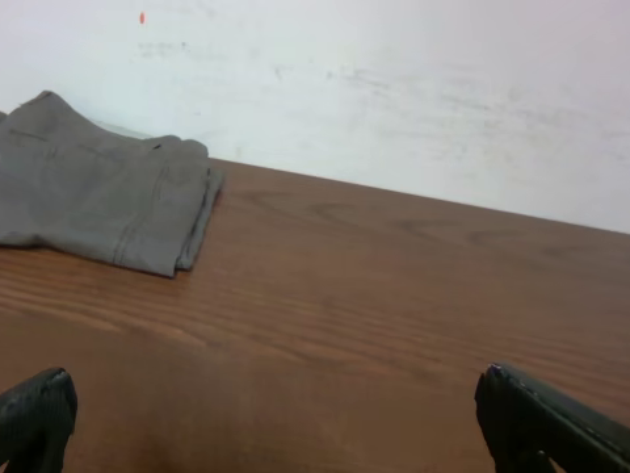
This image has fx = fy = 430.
What's the camera's distance to the white wall at x=379, y=92?
[A] 333 mm
[B] 199 mm
[C] 557 mm
[D] 119 mm
[C]
Give me the range from the camera to the spot at pixel x=252, y=187.
[A] 548 mm
[B] 259 mm
[A]
Which object lies further away from the lens, the spot at pixel x=61, y=111 or the spot at pixel x=265, y=344?
[A] the spot at pixel x=265, y=344
[B] the spot at pixel x=61, y=111
[B]
Which object lies further away from the lens, the spot at pixel x=240, y=54 or the spot at pixel x=109, y=339?
[A] the spot at pixel x=240, y=54
[B] the spot at pixel x=109, y=339
[A]
I want the one farther from the camera, the spot at pixel x=482, y=111 or the spot at pixel x=248, y=381.
[A] the spot at pixel x=248, y=381
[B] the spot at pixel x=482, y=111
[B]
